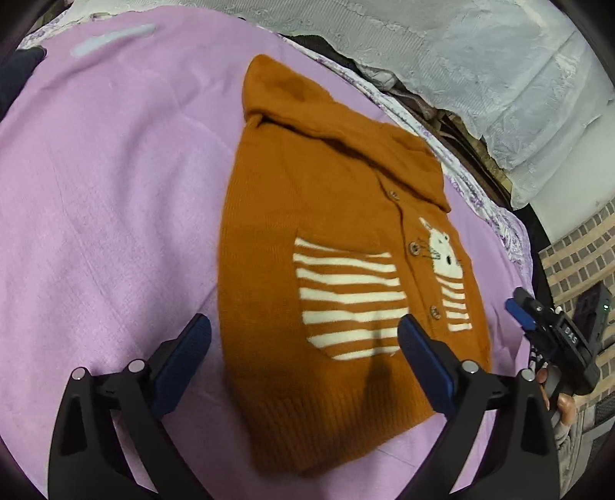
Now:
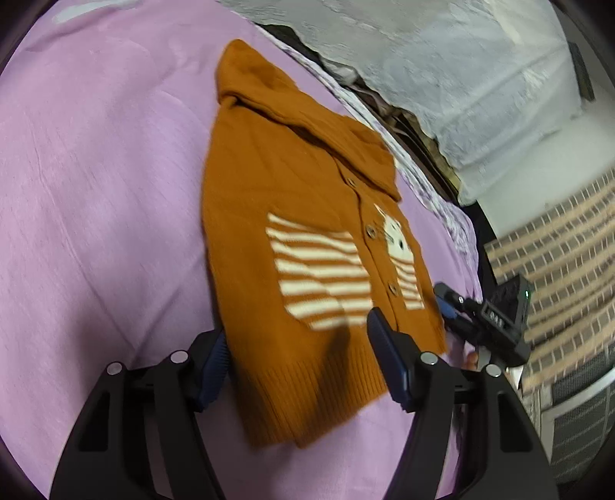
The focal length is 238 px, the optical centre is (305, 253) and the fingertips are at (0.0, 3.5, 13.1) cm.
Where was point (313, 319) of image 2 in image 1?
[337, 349]
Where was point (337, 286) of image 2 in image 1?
[369, 313]
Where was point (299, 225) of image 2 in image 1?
[329, 248]
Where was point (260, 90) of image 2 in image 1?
[289, 104]
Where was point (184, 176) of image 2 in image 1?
[203, 202]
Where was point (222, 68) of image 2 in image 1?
[247, 86]
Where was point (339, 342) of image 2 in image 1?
[365, 374]
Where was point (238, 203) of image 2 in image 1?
[261, 228]
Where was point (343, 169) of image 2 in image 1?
[384, 181]
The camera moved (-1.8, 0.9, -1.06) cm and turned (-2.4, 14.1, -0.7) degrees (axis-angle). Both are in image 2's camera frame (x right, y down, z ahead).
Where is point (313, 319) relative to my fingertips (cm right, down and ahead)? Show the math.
In image 1: (337, 349)
Lens distortion: small
Corrected for the turn = (337, 349) rotated by (2.4, -14.1, 0.7) degrees = (277, 337)
Disparity in x = 277 − 313 = -36 px
Pixels from centre = 277 − 305 = -28 px
Depth = (focal length × move right − pixels from centre × move ahead) ÷ disparity = (238 × (-1.8) − (-28) × (-1.06)) ÷ (-36) = (-428.4 − 29.68) ÷ (-36) = -458.08 ÷ (-36) = 12.7 cm
Right of the camera = (x − centre x) × depth ÷ focal length = (313 − 305) × 12.7 ÷ 238 = 0.4 cm
Down from the camera = (y − centre y) × depth ÷ focal length = (319 − 253) × 12.7 ÷ 238 = 3.5 cm
From the fingertips = (right, down, depth) − fingertips = (0.4, 3.5, 12.7) − (0.0, 3.5, 13.1) = (0.4, 0.0, -0.4) cm
Between the fingers? yes
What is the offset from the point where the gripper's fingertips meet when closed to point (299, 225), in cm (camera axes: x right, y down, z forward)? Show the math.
In image 1: (329, 248)
Lens distortion: small
Corrected for the turn = (329, 248) rotated by (2.4, -14.1, 0.7) degrees = (270, 238)
Disparity in x = 270 − 299 = -29 px
Pixels from centre = 270 − 305 = -35 px
Depth = (focal length × move right − pixels from centre × move ahead) ÷ disparity = (238 × (-1.8) − (-35) × (-1.06)) ÷ (-29) = (-428.4 − 37.1) ÷ (-29) = -465.5 ÷ (-29) = 16.1 cm
Right of the camera = (x − centre x) × depth ÷ focal length = (299 − 305) × 16.1 ÷ 238 = -0.4 cm
Down from the camera = (y − centre y) × depth ÷ focal length = (225 − 253) × 16.1 ÷ 238 = -1.9 cm
From the fingertips = (right, down, depth) − fingertips = (-0.4, -1.9, 16.1) − (0.0, 3.5, 13.1) = (-0.4, -5.4, 3.0) cm
Between the fingers? no
